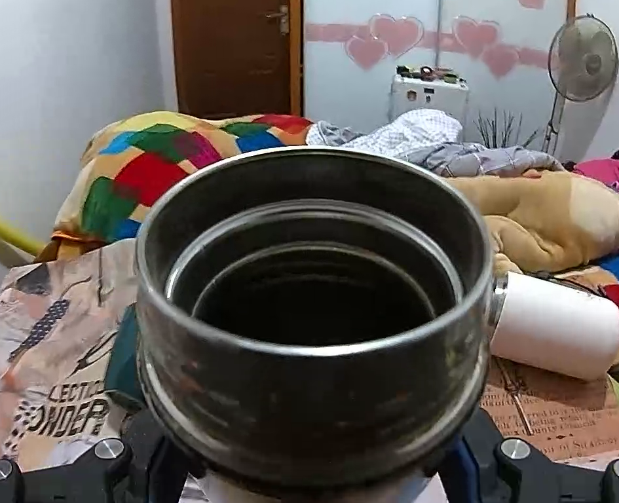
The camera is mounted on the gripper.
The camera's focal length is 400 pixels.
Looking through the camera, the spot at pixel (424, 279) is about 10.2 centimetres away.
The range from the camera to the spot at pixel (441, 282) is 9.7 centimetres.
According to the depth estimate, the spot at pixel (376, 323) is 12.2 centimetres from the camera.
